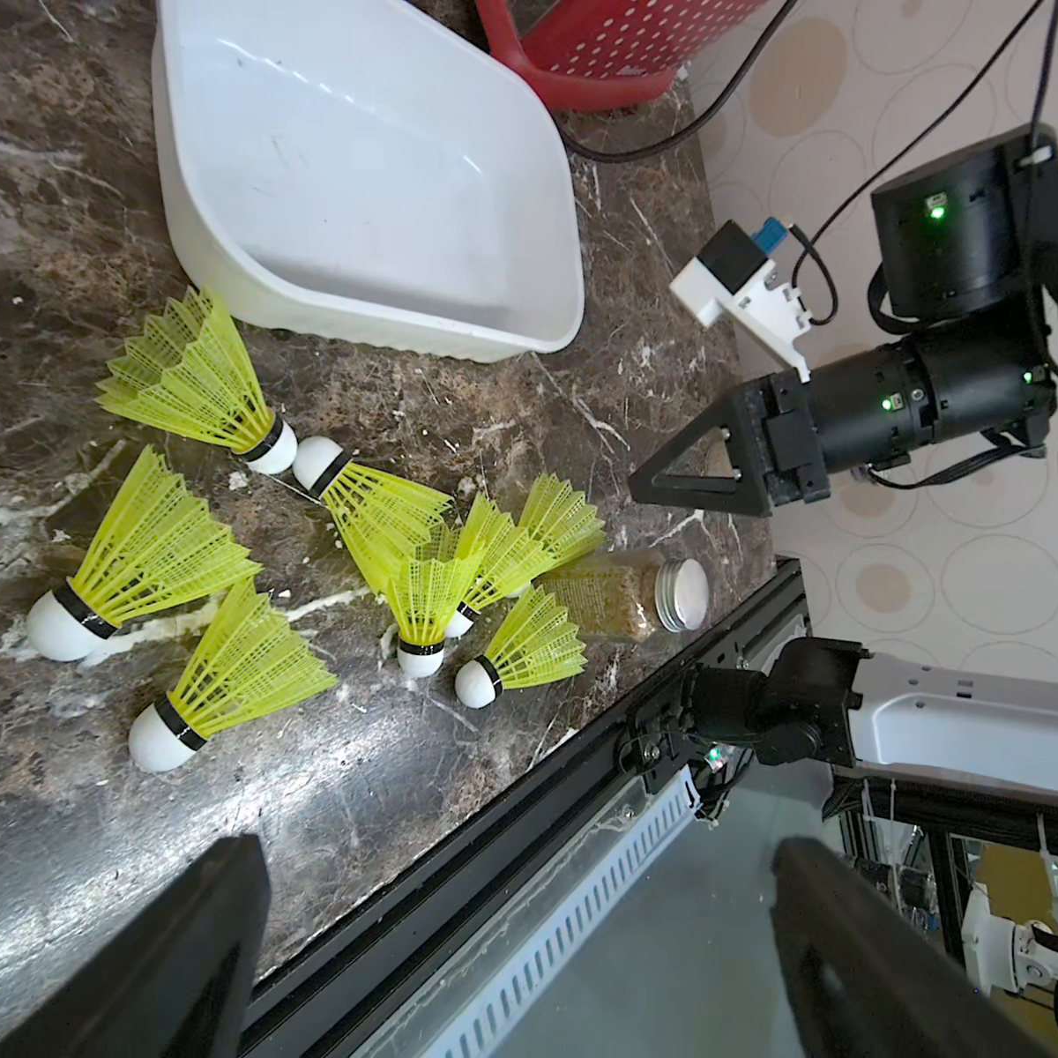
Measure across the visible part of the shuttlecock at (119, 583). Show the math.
Physical size: about 7.9 cm
Endpoints: (42, 653), (206, 506)
Apparent size = sqrt((206 - 42)^2 + (653 - 506)^2) = 220 px
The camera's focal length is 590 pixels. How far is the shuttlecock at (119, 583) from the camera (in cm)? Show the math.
Depth = focal length * physical size / apparent size = 590 * 7.9 / 220 = 21.2 cm
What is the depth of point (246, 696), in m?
0.248
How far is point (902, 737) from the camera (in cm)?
41.4
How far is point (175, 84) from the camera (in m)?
0.225
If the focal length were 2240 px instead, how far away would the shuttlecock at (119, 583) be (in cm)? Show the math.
Depth = focal length * physical size / apparent size = 2240 * 7.9 / 220 = 80.4 cm
